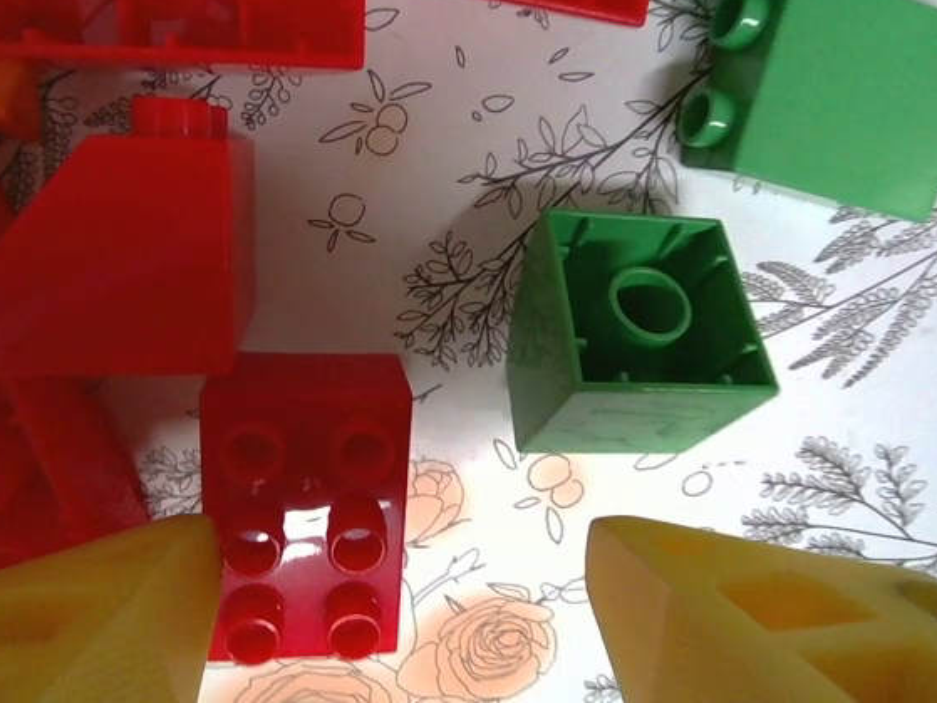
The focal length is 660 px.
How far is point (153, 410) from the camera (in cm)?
11.4
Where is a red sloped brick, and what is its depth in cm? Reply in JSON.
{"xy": [123, 257], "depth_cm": 7.7}
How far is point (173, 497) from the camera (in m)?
0.118
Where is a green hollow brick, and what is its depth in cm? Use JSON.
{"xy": [642, 336], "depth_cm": 9.7}
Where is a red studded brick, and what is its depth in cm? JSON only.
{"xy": [309, 525], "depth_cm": 10.1}
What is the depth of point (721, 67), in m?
0.108
